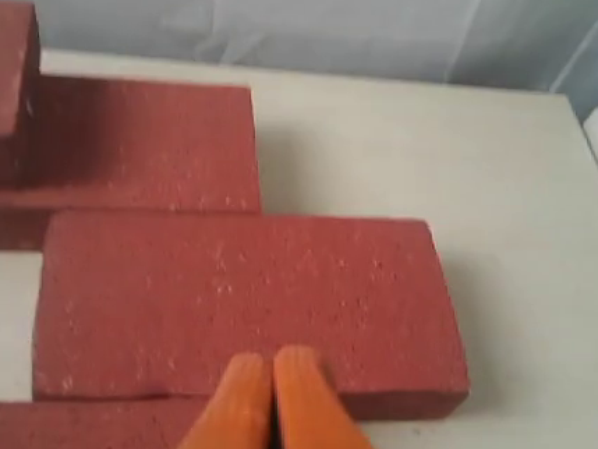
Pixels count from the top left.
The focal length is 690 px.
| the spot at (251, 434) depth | 0.088m |
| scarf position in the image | not found |
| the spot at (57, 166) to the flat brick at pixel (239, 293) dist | 0.137m |
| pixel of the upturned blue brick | not in this picture |
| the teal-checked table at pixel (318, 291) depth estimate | no teal-checked table in this image |
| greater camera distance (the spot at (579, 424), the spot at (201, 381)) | the spot at (579, 424) |
